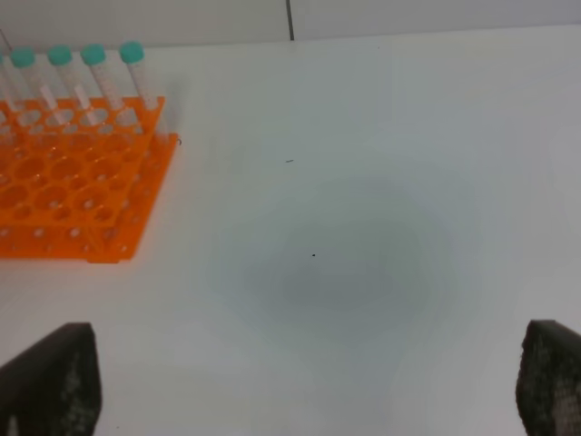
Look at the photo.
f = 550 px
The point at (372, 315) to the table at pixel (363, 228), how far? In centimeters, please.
8.9 cm
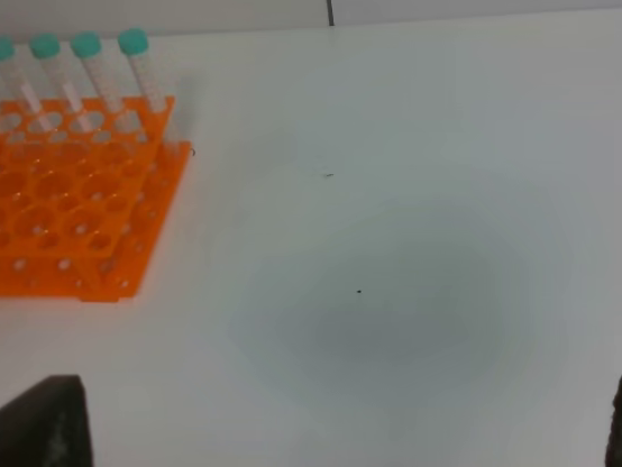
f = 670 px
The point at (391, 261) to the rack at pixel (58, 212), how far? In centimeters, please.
23.5 cm
